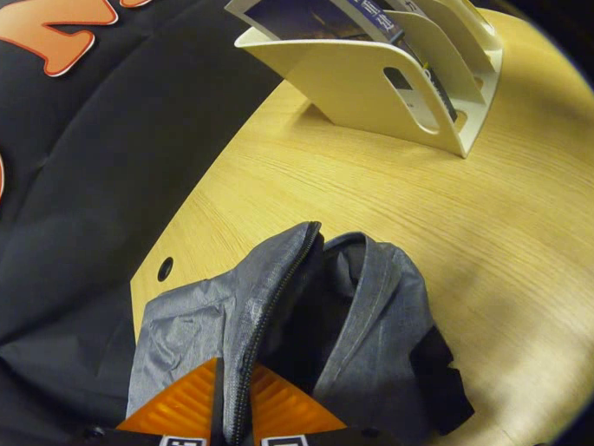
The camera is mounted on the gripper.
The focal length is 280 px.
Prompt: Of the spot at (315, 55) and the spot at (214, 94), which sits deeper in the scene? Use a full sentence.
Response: Of the spot at (315, 55) and the spot at (214, 94), the camera is farther from the spot at (214, 94).

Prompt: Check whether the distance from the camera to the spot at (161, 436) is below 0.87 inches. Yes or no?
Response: no

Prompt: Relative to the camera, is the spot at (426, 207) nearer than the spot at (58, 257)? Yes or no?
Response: yes

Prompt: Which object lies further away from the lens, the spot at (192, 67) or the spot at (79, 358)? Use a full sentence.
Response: Looking at the spot at (192, 67) and the spot at (79, 358), the one further back is the spot at (79, 358).

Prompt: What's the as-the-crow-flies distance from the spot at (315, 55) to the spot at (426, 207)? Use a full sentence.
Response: The direct distance between the spot at (315, 55) and the spot at (426, 207) works out to 7.4 inches.

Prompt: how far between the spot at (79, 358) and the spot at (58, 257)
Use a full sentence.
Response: The estimated distance from the spot at (58, 257) to the spot at (79, 358) is 15.8 inches.

